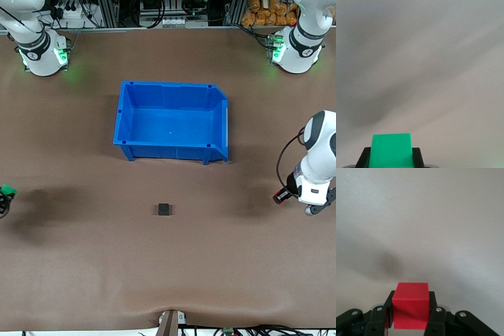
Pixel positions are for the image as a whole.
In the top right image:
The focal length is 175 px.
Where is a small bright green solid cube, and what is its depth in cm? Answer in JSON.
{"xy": [392, 162], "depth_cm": 13.6}
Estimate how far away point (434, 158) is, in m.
0.353
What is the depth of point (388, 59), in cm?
21.8
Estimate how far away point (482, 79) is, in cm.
24.8
